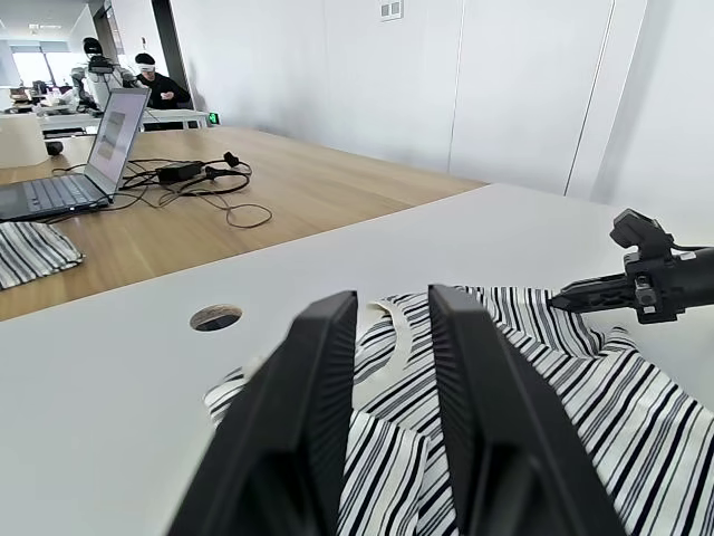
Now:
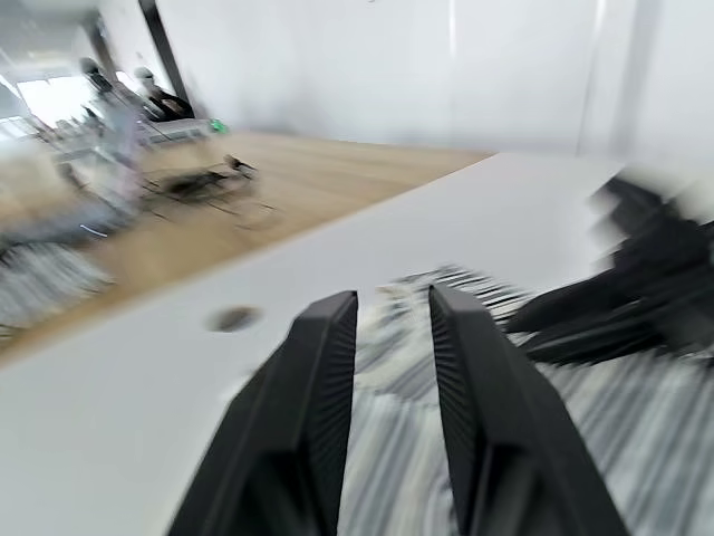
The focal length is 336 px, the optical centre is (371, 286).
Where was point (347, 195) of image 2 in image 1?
[343, 206]
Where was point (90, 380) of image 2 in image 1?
[59, 368]
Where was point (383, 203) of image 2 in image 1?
[378, 218]
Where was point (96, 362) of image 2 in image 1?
[66, 349]
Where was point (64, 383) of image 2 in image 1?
[29, 368]
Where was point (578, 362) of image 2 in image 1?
moved
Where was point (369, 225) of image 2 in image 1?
[364, 238]
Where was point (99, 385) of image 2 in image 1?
[68, 375]
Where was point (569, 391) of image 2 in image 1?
hidden
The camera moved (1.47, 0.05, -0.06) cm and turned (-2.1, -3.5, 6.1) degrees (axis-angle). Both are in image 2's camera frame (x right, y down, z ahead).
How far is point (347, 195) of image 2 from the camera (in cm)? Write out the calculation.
Same point in image 1: (343, 206)
Lens distortion: small
Corrected for the turn = (343, 206) rotated by (2.1, 3.5, -6.1) degrees = (354, 196)
Disparity in x = 354 - 347 = 7 px, too small to triangulate
Depth ~ 69.1 cm
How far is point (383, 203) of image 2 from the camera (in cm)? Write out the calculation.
Same point in image 1: (378, 218)
Lens distortion: small
Corrected for the turn = (378, 218) rotated by (2.1, 3.5, -6.1) degrees = (391, 203)
Disparity in x = 391 - 383 = 8 px, too small to triangulate
Depth ~ 61.2 cm
